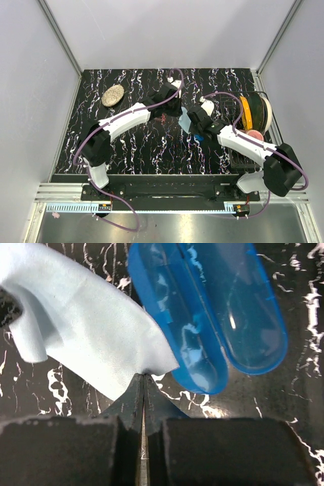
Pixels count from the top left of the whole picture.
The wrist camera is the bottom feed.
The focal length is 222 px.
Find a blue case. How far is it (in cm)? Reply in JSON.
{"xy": [205, 306], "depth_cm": 22.6}
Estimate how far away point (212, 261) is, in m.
0.218
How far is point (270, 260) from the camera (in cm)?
20.7
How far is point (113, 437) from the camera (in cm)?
3.4
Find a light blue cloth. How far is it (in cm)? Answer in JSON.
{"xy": [81, 314], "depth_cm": 14.0}
